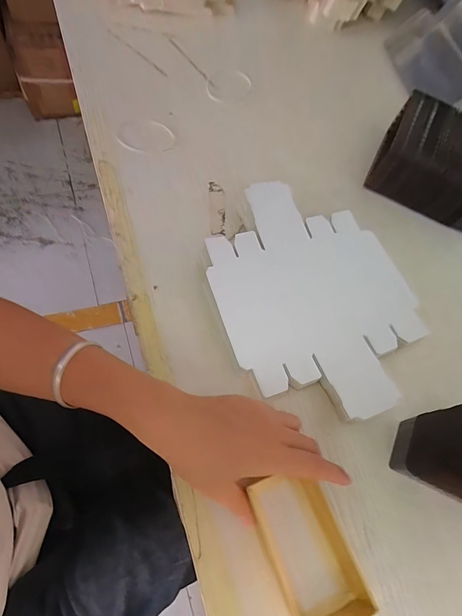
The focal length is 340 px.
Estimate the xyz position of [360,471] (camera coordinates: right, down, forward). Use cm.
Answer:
(11.7, 15.1, 30.1)

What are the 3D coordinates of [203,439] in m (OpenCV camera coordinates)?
(-0.020, 0.095, 0.232)

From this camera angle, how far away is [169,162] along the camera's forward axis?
0.41 metres

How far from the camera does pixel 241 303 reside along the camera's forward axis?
0.33 meters

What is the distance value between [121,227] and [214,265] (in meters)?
0.11

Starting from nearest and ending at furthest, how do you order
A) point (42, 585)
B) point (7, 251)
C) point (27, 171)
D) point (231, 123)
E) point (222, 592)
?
point (222, 592)
point (42, 585)
point (231, 123)
point (7, 251)
point (27, 171)

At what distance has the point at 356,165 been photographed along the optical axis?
1.502ft

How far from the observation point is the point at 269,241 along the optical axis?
35.8 centimetres

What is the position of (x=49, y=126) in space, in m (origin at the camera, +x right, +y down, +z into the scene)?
(-0.649, -0.622, 1.298)

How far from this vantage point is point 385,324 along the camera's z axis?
1.120ft

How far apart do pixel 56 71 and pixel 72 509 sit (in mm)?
1331

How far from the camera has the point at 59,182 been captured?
50.56 inches

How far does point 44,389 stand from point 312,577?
0.26 m

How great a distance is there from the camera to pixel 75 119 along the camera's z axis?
136.5 cm

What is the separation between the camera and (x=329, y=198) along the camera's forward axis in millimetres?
435

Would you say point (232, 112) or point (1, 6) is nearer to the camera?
point (232, 112)

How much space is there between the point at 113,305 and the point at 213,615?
919mm

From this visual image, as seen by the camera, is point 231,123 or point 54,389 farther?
point 231,123

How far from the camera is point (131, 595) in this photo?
0.33 meters

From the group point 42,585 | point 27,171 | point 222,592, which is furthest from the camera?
point 27,171

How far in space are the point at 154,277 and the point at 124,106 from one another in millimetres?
251

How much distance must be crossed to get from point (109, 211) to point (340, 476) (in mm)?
327

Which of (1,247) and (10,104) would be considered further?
(10,104)
